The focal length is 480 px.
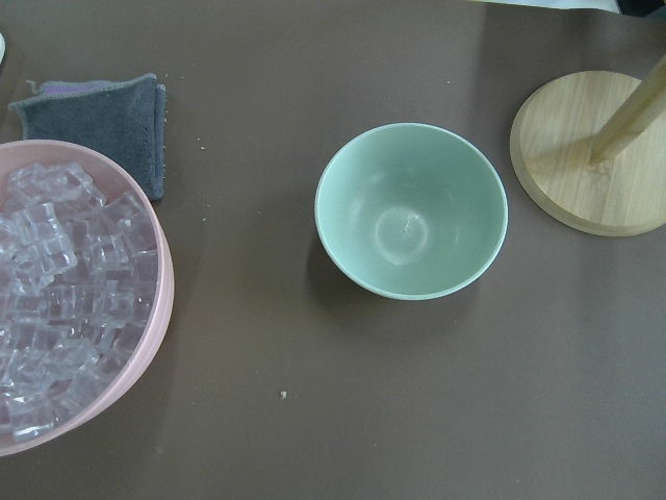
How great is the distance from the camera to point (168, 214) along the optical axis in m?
0.41

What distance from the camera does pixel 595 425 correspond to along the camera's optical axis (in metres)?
0.34

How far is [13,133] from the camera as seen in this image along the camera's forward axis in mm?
439

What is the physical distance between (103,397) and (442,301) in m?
0.24

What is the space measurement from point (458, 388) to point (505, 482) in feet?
0.23

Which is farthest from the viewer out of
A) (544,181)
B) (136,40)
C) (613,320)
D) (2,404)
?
(136,40)

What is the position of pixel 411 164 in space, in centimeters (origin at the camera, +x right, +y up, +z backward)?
(6.0, 6.6, -37.5)

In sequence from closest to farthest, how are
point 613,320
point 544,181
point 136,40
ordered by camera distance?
1. point 613,320
2. point 544,181
3. point 136,40

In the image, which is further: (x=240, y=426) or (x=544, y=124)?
(x=544, y=124)

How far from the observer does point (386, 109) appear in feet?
1.41

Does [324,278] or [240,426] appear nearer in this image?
[240,426]

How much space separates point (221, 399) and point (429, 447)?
15.5 centimetres

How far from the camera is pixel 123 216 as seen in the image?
32.4cm

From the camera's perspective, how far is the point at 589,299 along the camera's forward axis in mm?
369

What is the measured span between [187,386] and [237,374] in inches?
1.52

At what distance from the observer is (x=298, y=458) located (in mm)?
344

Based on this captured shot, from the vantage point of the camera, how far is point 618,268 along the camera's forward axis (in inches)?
14.77

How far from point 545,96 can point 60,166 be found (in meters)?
0.39

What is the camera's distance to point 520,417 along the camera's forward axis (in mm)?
345

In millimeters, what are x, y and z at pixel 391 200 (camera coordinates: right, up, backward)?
(46, 38, -386)

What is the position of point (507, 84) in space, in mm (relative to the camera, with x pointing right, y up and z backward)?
(155, 146, -431)

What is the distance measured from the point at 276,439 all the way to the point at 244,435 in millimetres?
24
